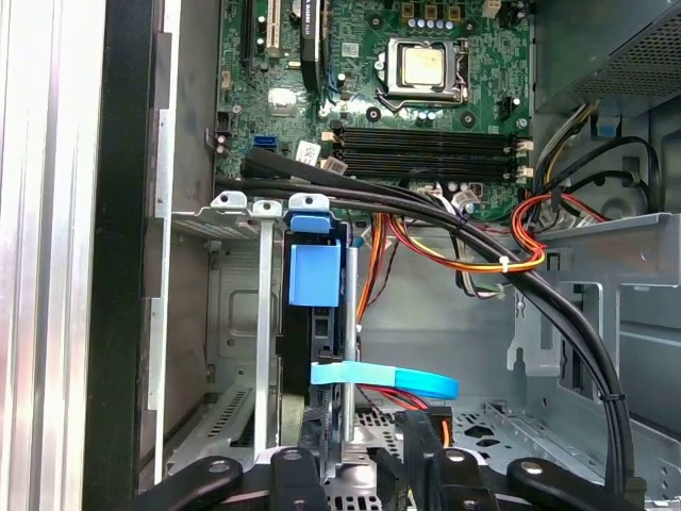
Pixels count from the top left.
the spot at column 34, row 416 depth estimate (inches) = 12.9
the spot at column 562, row 329 distance to camera (inches) = 8.9
the spot at column 318, row 99 z distance from camera (inches) = 12.8
camera range to the spot at column 659, row 439 (inches) = 7.8
farther item, the spot at column 311, row 89 vs the spot at column 398, row 377 = spot at column 311, row 89
measured depth of the spot at column 383, row 82 (inches) = 12.8
